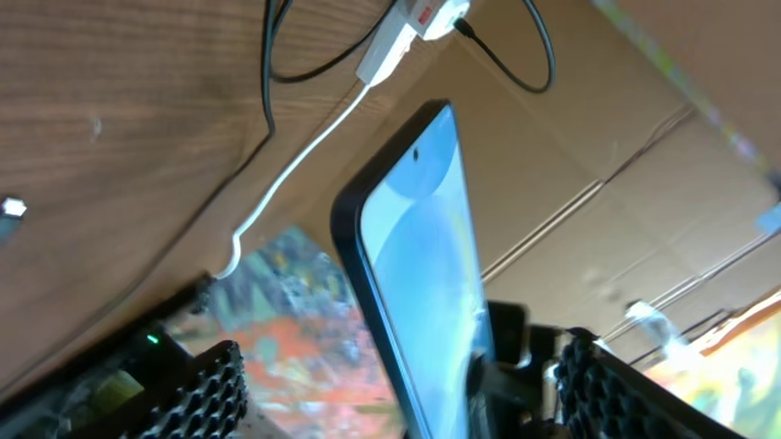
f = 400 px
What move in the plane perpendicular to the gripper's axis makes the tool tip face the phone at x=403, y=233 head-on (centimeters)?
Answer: right 0.4 and up 2.2
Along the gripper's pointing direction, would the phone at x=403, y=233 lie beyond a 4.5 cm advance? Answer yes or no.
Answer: no
